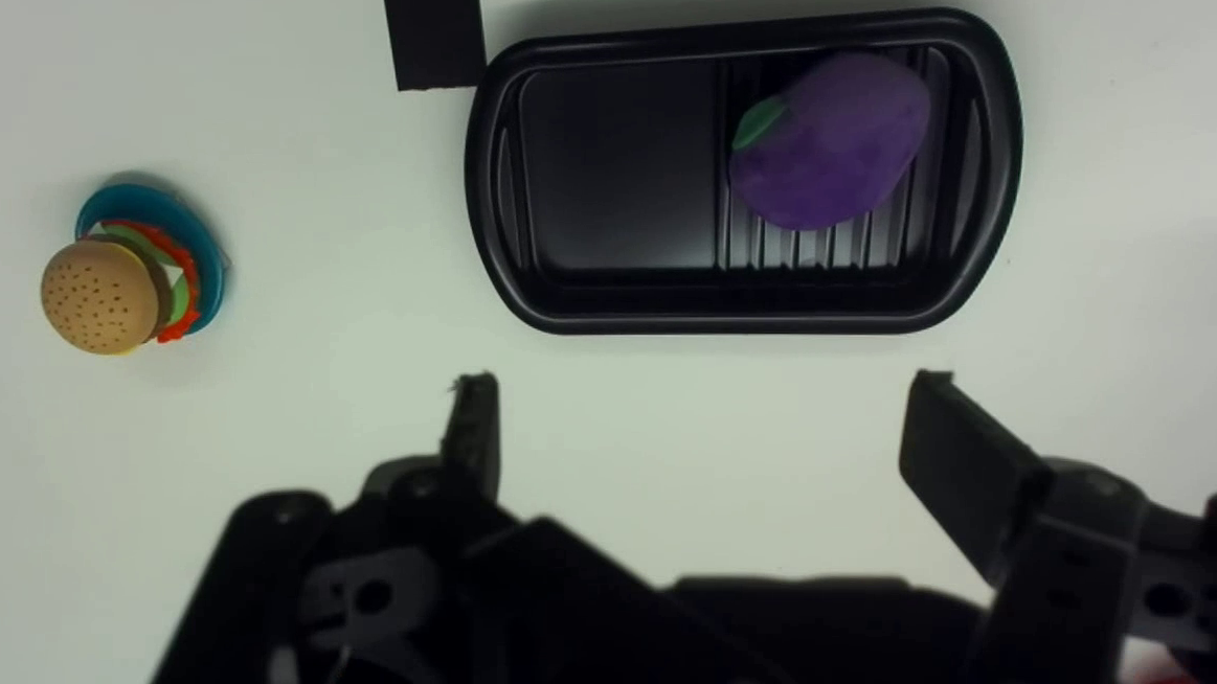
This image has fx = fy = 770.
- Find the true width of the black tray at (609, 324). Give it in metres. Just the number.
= 0.155
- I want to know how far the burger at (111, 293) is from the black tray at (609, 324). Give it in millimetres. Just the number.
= 276
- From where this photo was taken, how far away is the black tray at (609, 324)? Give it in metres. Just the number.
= 0.418
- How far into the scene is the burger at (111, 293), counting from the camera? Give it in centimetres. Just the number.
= 42.6
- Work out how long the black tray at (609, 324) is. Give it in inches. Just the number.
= 10.2
